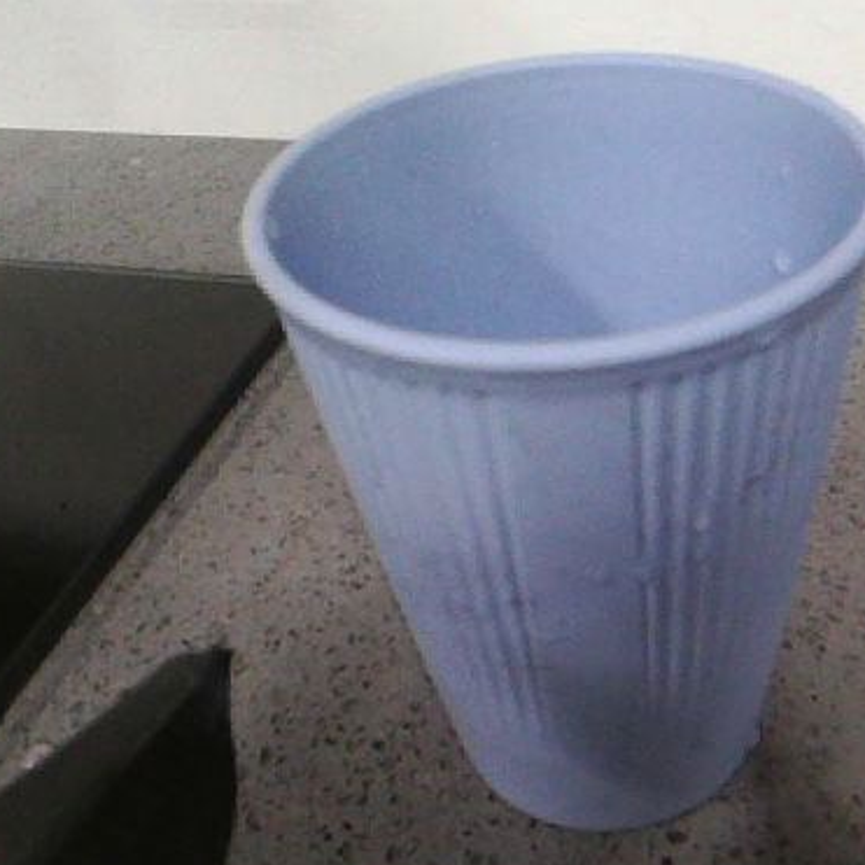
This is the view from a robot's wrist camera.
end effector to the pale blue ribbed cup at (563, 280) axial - 8.8 centimetres
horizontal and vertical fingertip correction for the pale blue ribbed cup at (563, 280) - left: 0.1 centimetres / up: 2.6 centimetres
